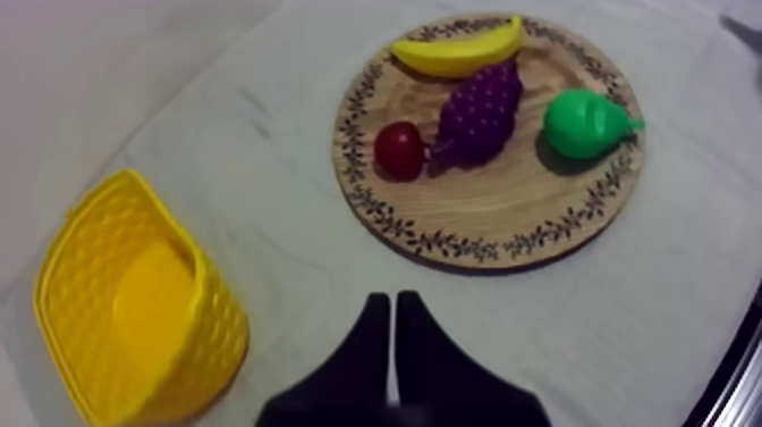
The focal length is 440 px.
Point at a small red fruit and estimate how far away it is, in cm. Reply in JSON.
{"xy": [398, 145], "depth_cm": 40.4}
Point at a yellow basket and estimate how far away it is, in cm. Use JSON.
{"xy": [141, 318], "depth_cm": 43.9}
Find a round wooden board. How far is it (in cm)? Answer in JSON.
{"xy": [496, 217], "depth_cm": 38.8}
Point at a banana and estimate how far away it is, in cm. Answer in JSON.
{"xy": [454, 58], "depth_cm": 44.4}
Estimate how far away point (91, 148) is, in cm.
54.6
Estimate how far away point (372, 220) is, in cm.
41.3
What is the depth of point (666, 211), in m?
0.351
